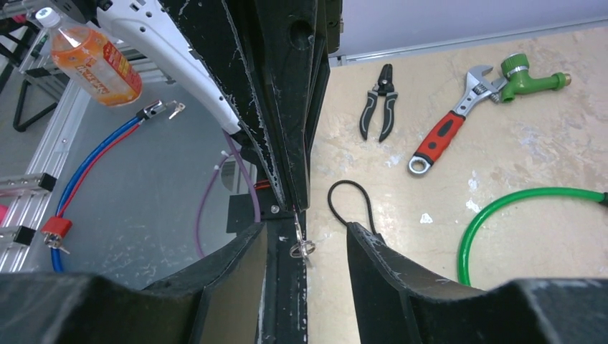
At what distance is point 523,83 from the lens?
50.6 cm

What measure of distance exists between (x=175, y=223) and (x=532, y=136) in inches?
23.39

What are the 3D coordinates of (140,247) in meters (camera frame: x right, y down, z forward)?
(-0.281, 0.118, 0.512)

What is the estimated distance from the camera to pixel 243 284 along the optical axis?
8.6 centimetres

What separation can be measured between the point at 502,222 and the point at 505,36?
0.402 metres

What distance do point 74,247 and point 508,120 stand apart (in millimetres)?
767

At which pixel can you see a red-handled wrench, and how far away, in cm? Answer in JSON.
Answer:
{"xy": [445, 136], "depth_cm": 49.5}

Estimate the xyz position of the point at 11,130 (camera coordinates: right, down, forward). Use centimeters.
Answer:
(-197.3, -30.0, 203.4)

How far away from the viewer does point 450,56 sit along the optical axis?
590mm

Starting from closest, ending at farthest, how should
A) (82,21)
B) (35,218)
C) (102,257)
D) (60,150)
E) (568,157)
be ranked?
(82,21) → (568,157) → (102,257) → (35,218) → (60,150)

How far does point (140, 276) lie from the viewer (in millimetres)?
488

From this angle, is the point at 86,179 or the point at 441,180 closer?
the point at 441,180

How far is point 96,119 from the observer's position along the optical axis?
67.8 cm

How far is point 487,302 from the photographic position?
0.116 feet

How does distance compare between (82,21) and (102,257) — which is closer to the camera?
(82,21)

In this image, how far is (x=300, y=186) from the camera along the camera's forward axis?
0.138 metres

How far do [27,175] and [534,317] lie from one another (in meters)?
0.809

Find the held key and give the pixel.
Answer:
(300, 242)

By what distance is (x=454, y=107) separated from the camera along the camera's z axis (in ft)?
1.758

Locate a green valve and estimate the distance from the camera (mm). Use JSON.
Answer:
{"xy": [522, 86], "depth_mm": 506}
